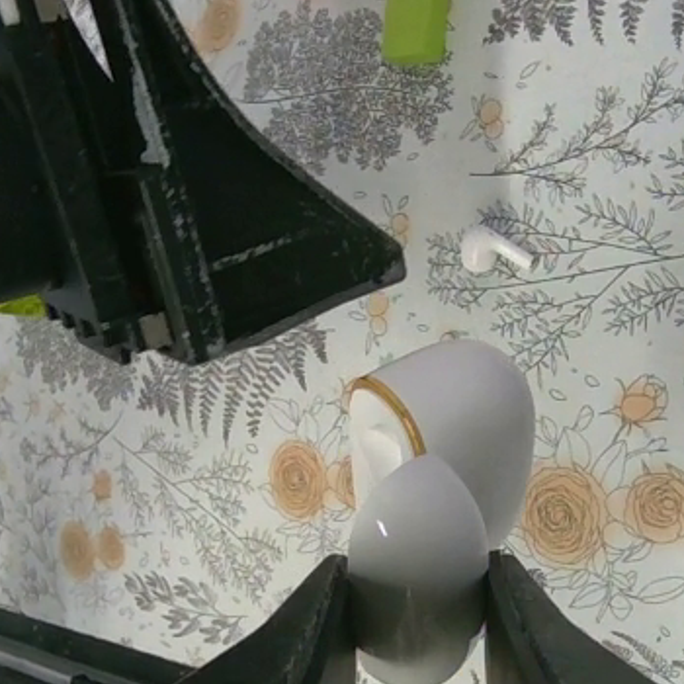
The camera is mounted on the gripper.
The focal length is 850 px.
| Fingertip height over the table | 18.1cm |
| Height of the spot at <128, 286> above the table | 16.6cm |
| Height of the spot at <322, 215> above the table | 11.0cm |
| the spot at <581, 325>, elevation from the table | 0.0cm |
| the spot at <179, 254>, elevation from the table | 16.1cm |
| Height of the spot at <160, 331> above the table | 16.0cm |
